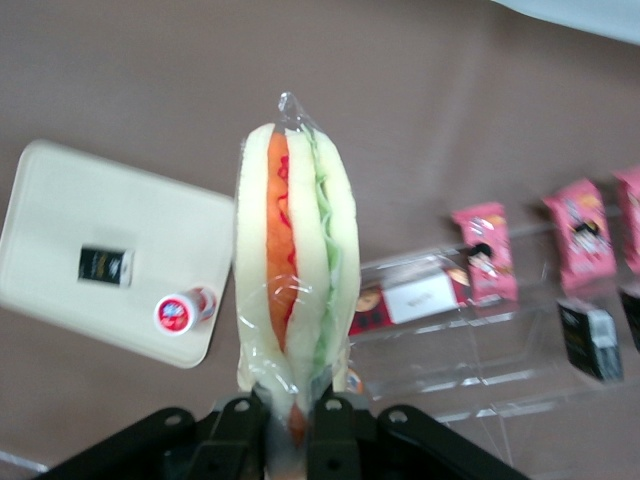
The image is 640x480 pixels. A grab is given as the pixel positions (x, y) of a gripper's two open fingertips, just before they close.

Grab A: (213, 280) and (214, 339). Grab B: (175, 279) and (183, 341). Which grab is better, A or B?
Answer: B

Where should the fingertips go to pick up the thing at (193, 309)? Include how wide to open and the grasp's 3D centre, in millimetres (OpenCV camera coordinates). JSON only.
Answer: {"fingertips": [[175, 285], [195, 335]], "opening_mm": 73, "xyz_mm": [-192, 97, 531]}

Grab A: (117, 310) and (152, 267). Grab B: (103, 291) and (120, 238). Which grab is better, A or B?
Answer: B

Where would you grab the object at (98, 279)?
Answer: [[107, 288], [111, 241]]

